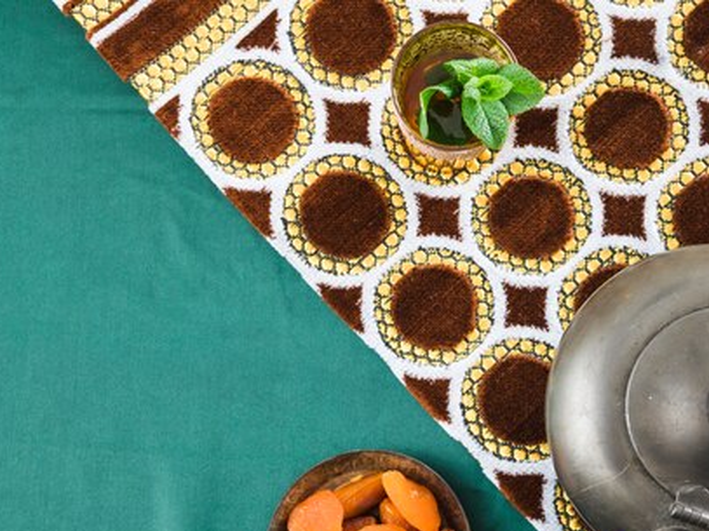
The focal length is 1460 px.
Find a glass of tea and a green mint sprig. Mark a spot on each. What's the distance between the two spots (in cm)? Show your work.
Glass of tea: pixel (429, 73), depth ≈ 77.8 cm
Green mint sprig: pixel (485, 96), depth ≈ 74.5 cm
Difference in the image plane ≈ 3.4 cm
Depth difference = 77.8 − 74.5 = 3.3 cm
Distance = √(difference in the image plane² + depth difference²) = √(3.4² + 3.3²) = 4.7 cm
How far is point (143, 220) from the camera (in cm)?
79.2
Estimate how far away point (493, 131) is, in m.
0.744
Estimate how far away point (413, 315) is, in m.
0.791
